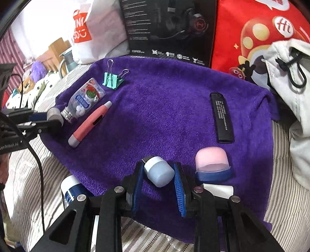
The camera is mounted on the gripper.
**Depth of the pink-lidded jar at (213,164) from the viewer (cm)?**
It's about 10.2 centimeters away.

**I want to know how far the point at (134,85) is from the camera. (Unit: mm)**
Roughly 210 millimeters from the viewpoint.

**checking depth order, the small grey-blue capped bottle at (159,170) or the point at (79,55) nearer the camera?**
The small grey-blue capped bottle at (159,170).

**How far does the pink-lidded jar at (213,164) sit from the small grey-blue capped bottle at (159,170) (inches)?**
Straight line: 2.0 inches.

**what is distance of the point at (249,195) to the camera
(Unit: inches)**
That's 3.3 inches.

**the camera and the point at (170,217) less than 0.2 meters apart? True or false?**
True

